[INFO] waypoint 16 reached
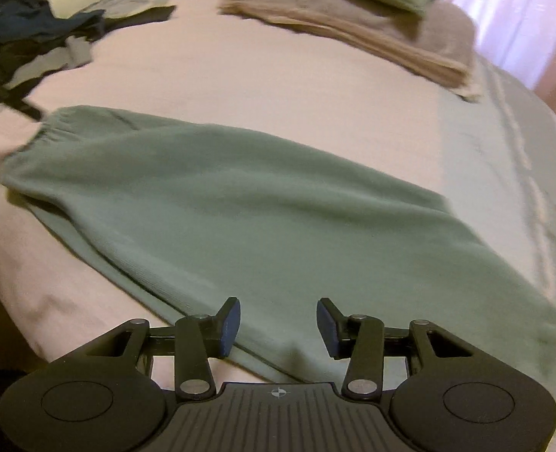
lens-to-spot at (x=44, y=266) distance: 23.5 centimeters
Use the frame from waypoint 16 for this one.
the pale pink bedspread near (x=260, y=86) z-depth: 43.0 centimeters
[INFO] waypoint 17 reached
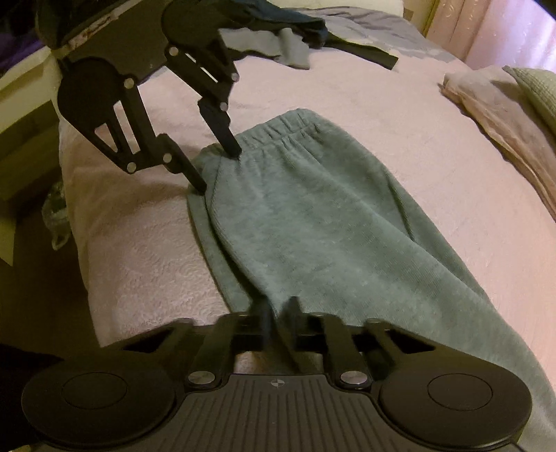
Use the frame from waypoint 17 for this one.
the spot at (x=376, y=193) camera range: 22.0 centimeters
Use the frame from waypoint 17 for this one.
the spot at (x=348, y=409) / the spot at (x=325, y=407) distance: 0.5 centimeters
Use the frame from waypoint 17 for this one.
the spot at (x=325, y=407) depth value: 4.8 centimeters
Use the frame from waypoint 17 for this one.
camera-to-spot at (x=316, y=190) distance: 18.6 centimeters
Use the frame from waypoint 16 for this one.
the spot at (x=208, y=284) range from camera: 24.8 centimeters
